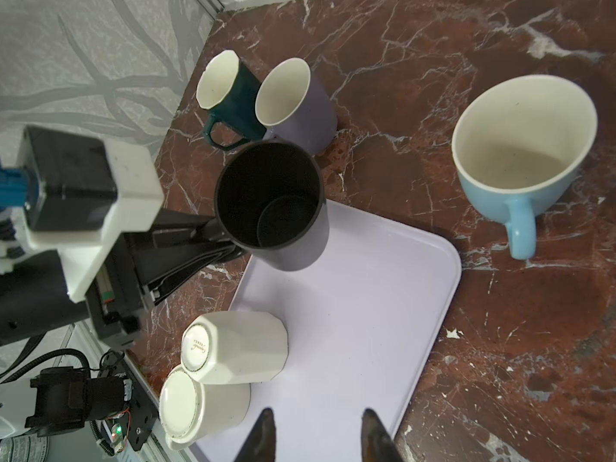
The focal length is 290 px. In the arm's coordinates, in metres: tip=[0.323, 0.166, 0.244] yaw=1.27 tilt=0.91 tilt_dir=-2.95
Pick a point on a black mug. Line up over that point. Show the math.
Black mug: at (251, 195)
Going straight down, the gripper lands at: (439, 376)
Error right in the picture ≈ -0.109 m
Error up in the picture ≈ 0.140 m
Picture right, in the arm's axes = (cos(yaw), sin(yaw)) = (cos(1.27), sin(1.27)) = (0.296, 0.955)
Picture up, in the arm's axes = (-sin(yaw), cos(yaw)) = (-0.955, 0.296)
Move = error right × picture right + error up × picture up = -0.109 × (0.296, 0.955) + 0.140 × (-0.955, 0.296) = (-0.166, -0.063) m
New position = tip + move = (0.323, 0.166) + (-0.166, -0.063) = (0.157, 0.103) m
Distance to move = √((-0.166)² + (-0.063)²) = 0.178 m
Lined up before moving (within 0.02 m)? 0.178 ≥ 0.02, so no
